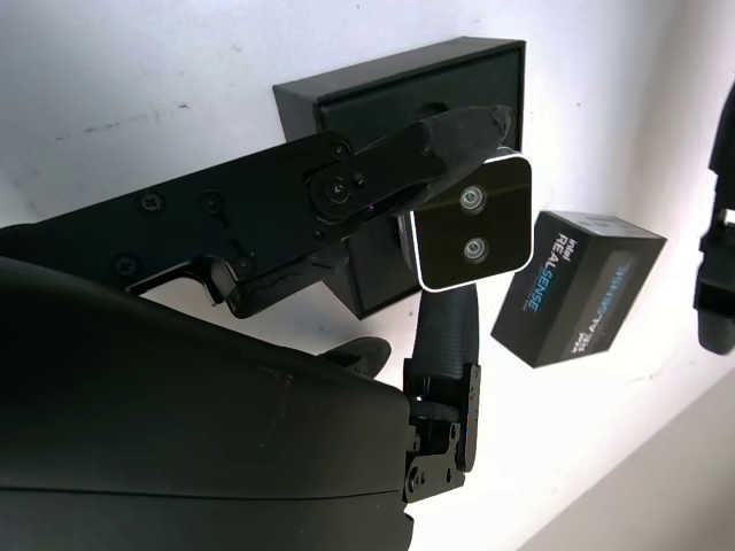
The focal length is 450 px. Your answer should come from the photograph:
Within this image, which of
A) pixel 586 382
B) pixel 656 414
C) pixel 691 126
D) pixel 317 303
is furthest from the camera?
pixel 656 414

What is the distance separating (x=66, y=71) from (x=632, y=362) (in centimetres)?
51.7

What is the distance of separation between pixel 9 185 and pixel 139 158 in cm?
3.7

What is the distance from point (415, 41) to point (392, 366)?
17.3cm

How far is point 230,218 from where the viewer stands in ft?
0.252

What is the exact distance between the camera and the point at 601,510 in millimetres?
774

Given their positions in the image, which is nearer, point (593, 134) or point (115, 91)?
point (115, 91)

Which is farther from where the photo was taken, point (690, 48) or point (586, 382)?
point (586, 382)

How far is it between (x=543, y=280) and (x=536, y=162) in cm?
7.1

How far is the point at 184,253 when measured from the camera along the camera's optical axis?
7.3 cm

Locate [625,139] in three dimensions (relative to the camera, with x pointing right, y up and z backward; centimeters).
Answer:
(15.6, 8.7, -28.3)

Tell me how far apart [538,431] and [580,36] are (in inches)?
13.52

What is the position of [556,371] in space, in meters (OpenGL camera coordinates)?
(0.155, -0.082, -0.390)

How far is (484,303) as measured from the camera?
290 mm

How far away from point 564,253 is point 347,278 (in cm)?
14.9

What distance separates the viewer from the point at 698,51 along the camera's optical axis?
0.913 ft

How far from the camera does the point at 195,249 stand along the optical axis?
0.074 meters

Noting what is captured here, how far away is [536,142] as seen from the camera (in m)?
0.245

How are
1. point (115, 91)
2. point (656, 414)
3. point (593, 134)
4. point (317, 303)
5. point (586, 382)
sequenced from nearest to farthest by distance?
point (115, 91) < point (317, 303) < point (593, 134) < point (586, 382) < point (656, 414)

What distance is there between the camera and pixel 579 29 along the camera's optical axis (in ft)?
0.727

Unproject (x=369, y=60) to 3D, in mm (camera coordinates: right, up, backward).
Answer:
(-3, 84, -175)

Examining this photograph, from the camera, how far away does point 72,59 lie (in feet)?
0.429

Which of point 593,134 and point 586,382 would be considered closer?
point 593,134
